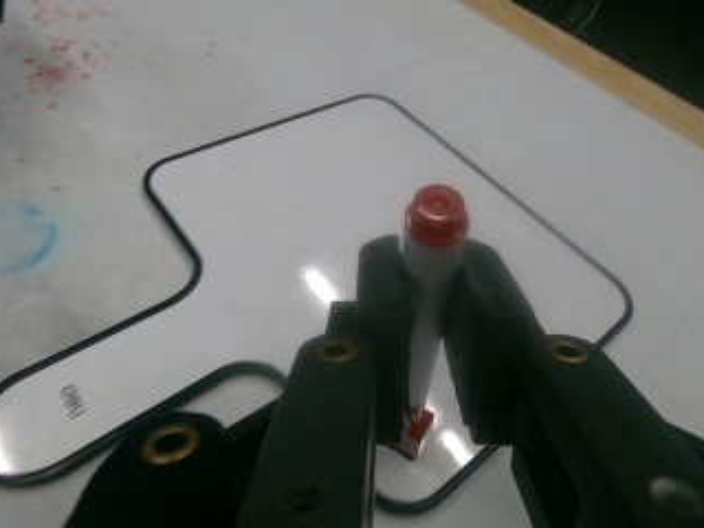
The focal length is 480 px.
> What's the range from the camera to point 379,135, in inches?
About 11.2 in
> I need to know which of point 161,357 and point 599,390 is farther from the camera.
Point 161,357
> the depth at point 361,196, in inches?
About 9.8 in
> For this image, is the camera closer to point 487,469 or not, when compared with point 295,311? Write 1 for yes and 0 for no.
1
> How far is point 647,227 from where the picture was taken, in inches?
About 10.3 in
